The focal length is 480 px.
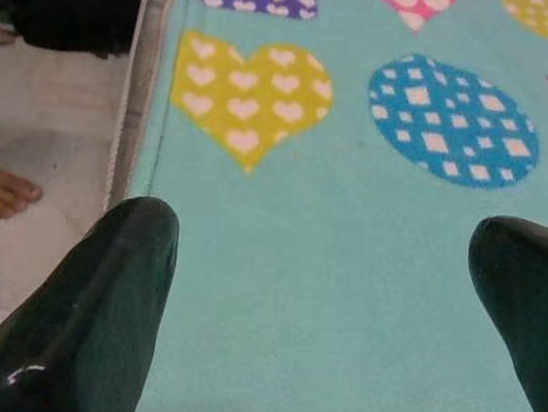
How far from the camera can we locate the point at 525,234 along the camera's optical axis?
8.4 cm

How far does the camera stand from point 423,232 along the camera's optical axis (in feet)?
0.916

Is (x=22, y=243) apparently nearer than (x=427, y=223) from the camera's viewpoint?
No

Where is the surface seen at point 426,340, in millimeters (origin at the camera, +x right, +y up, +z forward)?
(77, -68, 238)

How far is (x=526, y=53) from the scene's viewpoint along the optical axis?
0.419 meters

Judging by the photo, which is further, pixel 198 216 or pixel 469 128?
pixel 469 128

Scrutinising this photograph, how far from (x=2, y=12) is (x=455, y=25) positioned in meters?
0.837

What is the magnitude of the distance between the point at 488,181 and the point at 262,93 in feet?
0.538

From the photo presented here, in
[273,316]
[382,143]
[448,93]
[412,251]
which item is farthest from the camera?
[448,93]

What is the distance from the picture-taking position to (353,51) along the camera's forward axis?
37.8cm

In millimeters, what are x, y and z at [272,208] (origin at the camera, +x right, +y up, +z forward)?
(-1, -2, 273)

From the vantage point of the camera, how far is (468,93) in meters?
0.369

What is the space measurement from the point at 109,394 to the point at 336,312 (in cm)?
18.1

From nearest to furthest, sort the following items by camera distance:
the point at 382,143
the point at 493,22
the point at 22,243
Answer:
1. the point at 382,143
2. the point at 493,22
3. the point at 22,243

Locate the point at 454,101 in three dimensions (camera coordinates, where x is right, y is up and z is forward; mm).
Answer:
(139, 80, 359)

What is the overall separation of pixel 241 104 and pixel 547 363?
0.887 ft

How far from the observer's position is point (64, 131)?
0.821 metres

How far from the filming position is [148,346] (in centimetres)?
8.8

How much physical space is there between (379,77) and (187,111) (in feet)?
0.499

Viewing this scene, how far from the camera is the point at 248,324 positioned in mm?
230

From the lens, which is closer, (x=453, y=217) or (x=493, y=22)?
(x=453, y=217)

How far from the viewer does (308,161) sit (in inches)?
11.78
